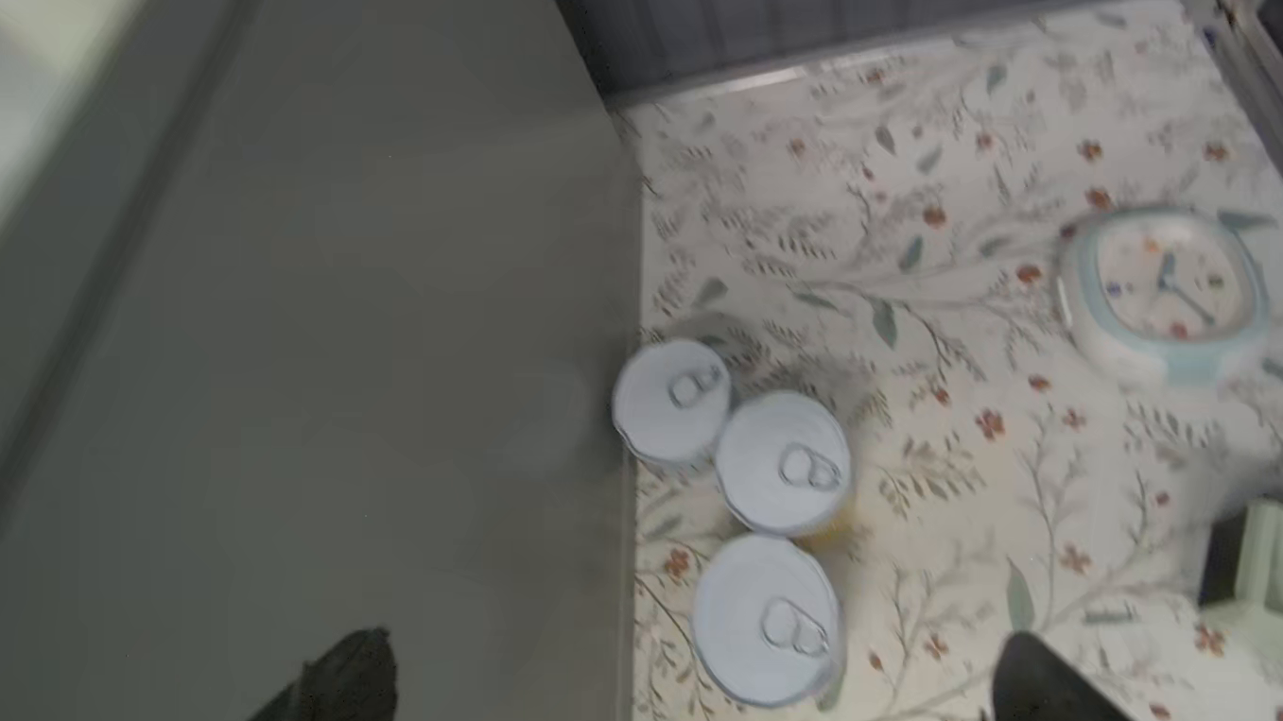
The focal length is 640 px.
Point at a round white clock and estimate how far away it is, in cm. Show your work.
Position in the image: (1163, 298)
Endpoints: (1160, 208), (1164, 383)
Span in pixels = sqrt((1164 - 1160)^2 + (383 - 208)^2) = 175 px
Real span ≈ 10.5 cm
Distance = focal length * real span / span in pixels = 640 * 10.5 / 175 = 38.4 cm
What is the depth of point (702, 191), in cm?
53.9
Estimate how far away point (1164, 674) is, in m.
0.313
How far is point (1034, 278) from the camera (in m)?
0.426
